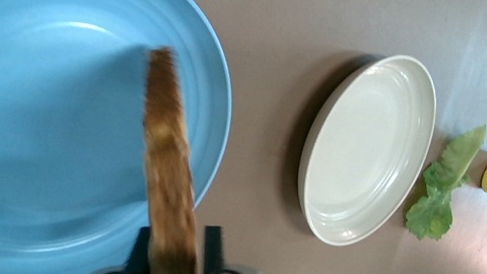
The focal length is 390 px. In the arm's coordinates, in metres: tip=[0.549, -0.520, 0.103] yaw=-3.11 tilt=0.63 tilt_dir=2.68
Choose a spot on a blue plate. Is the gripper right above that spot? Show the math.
Blue plate: pixel (13, 56)
Going straight down, the gripper lands at: (103, 155)
Offset right in the image: about -0.038 m
Offset up in the image: about 0.068 m
Image right, in the arm's axes = (cos(yaw), sin(yaw)) = (cos(-3.11), sin(-3.11)) = (-1.000, -0.032)
Image up, in the arm's axes = (-sin(yaw), cos(yaw)) = (0.032, -1.000)
Move = offset right * image right + offset up * image up = -0.038 * (-1.000, -0.032) + 0.068 * (0.032, -1.000) = (0.040, -0.067) m
Goal = tip + move = (0.549, -0.520) + (0.040, -0.067) = (0.589, -0.587) m
Distance to move = sqrt(0.040^2 + (-0.067)^2) = 0.078 m
Lined up (within 0.02 m)? 0.078 >= 0.02, so no
